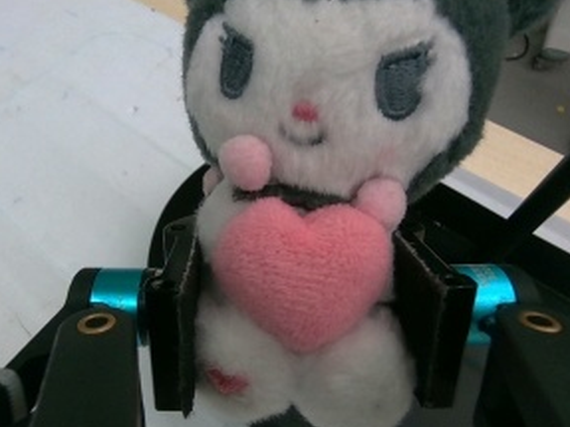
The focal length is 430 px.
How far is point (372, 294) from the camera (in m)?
0.061
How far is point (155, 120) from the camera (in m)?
0.306
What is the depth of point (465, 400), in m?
0.200
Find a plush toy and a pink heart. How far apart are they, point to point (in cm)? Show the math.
Plush toy: pixel (320, 241), depth: about 5.8 cm
Pink heart: pixel (304, 271), depth: about 5.7 cm
Offset in the image plane: about 0.4 cm
Depth offset = 5.8 - 5.7 = 0.1 cm
Total distance = sqrt(offset in the image plane^2 + depth offset^2) = sqrt(0.4^2 + 0.1^2) = 0.4 cm
